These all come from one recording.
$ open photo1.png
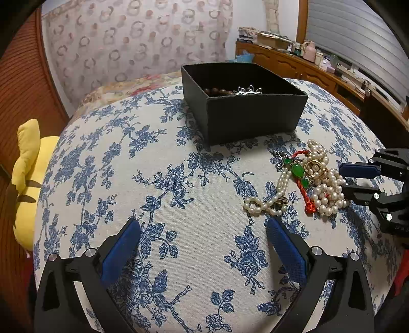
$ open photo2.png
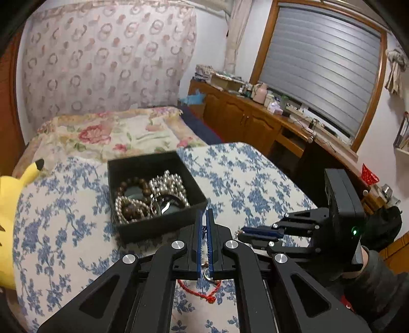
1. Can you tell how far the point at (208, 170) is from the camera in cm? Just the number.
36.4
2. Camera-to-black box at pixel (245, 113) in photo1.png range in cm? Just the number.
14.2
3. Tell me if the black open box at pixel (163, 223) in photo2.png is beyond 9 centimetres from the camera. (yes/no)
yes
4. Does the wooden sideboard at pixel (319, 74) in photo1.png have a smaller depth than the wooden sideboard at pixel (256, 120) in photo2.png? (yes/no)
yes
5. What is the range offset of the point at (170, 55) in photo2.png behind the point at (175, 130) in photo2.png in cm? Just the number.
48.8
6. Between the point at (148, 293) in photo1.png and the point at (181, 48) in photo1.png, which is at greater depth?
point at (181, 48) in photo1.png
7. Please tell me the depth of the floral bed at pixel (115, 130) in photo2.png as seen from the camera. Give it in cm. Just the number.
93.6
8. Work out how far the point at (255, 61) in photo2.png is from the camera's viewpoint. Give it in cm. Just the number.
158.1
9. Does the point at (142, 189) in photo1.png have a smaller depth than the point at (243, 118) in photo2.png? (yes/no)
yes
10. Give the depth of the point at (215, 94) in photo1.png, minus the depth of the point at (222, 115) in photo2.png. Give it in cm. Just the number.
-150.9
